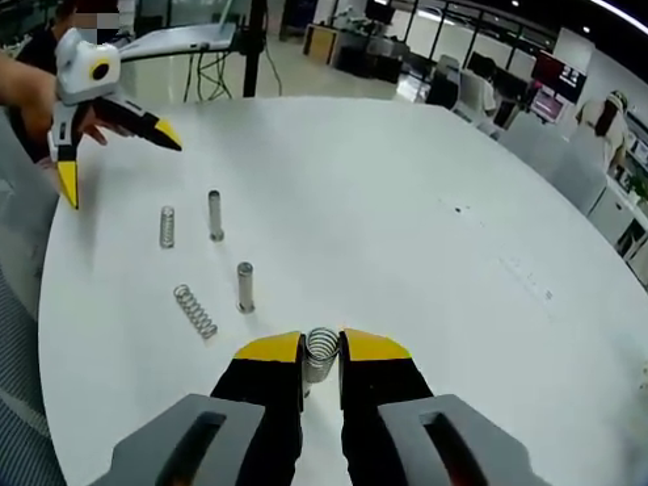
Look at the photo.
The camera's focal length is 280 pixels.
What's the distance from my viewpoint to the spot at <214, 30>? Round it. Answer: That's 0.50 meters.
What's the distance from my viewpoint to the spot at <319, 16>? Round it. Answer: That's 4.47 meters.
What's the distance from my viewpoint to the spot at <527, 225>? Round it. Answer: That's 0.47 meters.
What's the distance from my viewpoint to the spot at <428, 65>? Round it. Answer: That's 4.34 meters.
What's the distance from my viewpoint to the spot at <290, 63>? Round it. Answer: That's 3.82 meters.
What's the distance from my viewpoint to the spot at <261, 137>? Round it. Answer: That's 0.47 meters.
